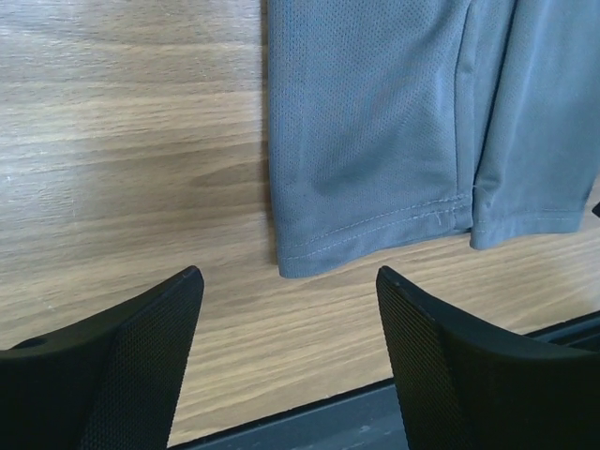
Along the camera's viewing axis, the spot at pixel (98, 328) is 8.5 cm out.
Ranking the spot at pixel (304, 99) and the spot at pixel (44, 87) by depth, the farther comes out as the spot at pixel (304, 99).
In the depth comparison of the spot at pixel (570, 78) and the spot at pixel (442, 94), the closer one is the spot at pixel (442, 94).
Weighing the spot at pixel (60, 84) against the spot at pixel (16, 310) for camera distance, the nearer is the spot at pixel (60, 84).
